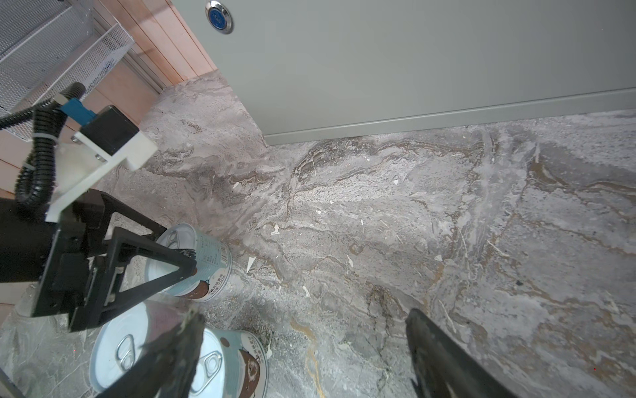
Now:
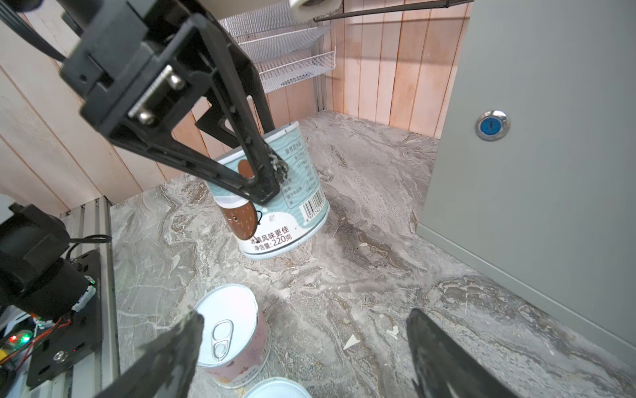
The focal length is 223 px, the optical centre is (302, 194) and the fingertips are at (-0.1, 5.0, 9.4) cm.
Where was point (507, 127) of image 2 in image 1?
[226, 11]
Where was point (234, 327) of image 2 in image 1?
[133, 336]
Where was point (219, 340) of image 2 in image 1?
[124, 356]
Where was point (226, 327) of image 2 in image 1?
[127, 342]
